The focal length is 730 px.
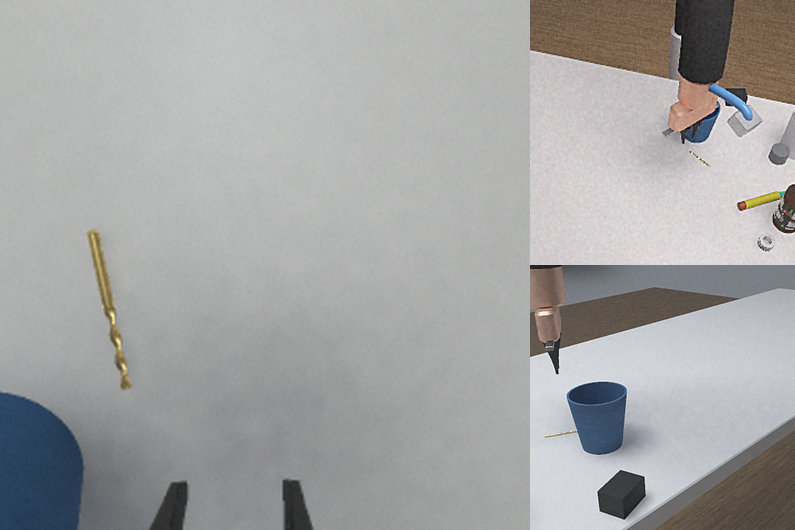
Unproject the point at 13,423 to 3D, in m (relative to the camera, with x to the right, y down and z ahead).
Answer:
(-0.080, 0.051, 0.235)

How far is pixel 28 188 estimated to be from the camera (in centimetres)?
22.7

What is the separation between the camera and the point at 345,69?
21.5 cm

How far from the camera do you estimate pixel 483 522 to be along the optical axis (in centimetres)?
27.5

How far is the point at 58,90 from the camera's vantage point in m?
0.22

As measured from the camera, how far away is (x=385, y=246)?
0.23 metres

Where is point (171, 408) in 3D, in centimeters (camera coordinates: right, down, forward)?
(-3.3, 5.0, 25.5)

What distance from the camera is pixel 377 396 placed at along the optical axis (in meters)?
0.26

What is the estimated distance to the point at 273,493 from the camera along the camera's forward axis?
0.883 feet

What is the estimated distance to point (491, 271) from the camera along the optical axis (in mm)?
239

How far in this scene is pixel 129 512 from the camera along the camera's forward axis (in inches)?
10.67

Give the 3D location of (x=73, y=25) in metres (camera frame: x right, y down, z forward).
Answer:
(-0.055, -0.069, 0.210)
